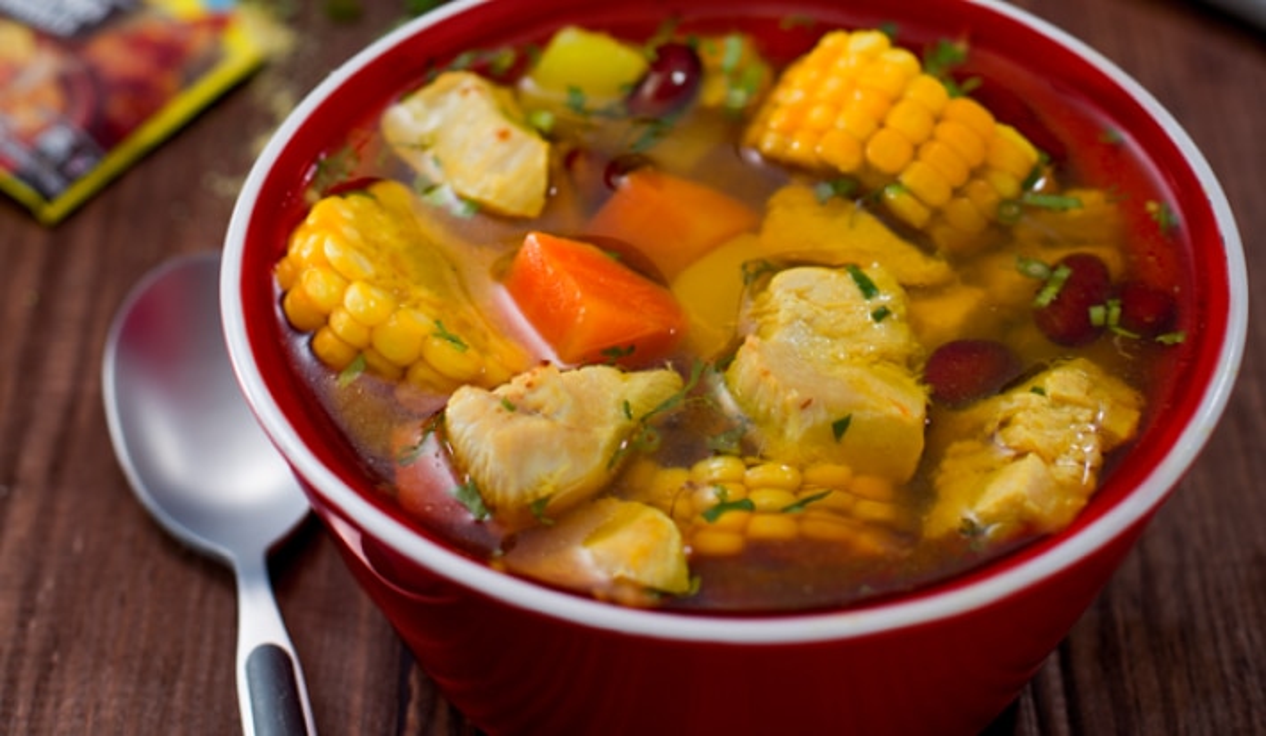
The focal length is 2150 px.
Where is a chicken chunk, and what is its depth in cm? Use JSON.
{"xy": [550, 435], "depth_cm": 33.3}
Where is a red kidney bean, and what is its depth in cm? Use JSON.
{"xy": [969, 371], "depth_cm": 35.3}
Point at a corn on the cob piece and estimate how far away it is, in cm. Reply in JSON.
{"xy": [774, 507], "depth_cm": 32.9}
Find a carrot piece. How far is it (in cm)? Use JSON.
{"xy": [592, 303], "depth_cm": 35.8}
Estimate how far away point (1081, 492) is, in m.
0.330
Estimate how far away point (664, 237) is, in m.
0.378
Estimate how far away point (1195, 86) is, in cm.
49.7
